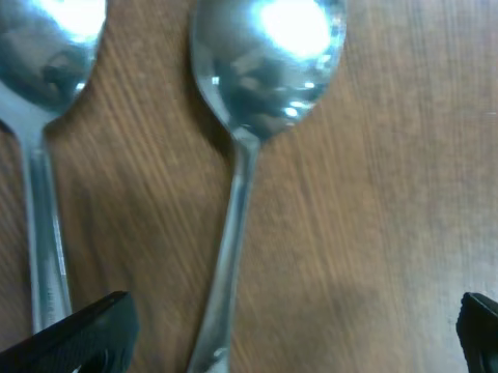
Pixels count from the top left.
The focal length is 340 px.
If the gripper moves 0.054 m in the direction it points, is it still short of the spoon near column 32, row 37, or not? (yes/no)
no
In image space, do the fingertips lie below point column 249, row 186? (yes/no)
yes
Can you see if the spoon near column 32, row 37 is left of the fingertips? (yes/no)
yes
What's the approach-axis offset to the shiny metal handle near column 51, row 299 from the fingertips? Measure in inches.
1.1 in
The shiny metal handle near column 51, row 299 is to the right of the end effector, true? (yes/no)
no
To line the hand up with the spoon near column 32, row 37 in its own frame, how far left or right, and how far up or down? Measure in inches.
left: 2.8 in / up: 2.8 in
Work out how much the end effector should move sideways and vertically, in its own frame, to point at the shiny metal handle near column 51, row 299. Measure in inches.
left: 3.8 in / down: 1.0 in
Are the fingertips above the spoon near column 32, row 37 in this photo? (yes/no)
no
